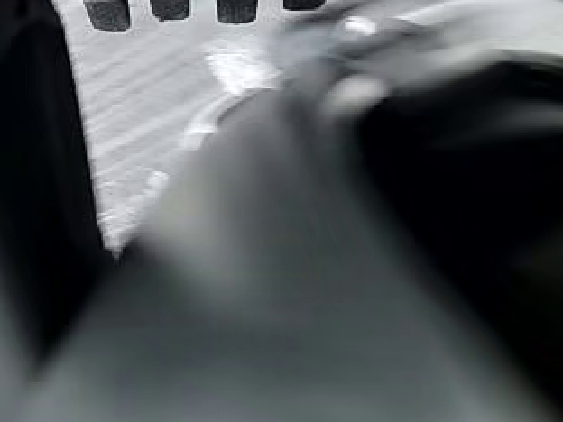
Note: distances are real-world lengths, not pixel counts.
The Euclidean distance from point 201,383 to point 318,136 measures 0.07 meters.
As for point 53,110 and point 302,190, the farther away is point 302,190.
The camera's distance to point 58,98 comes out to 0.06 meters.
Along the camera's viewing axis, point 318,136 is 0.12 meters out.
Of point 197,42 and point 201,383, the one nearer the lens is point 201,383.
The distance from point 0,13 to point 53,110 is 0.01 meters.
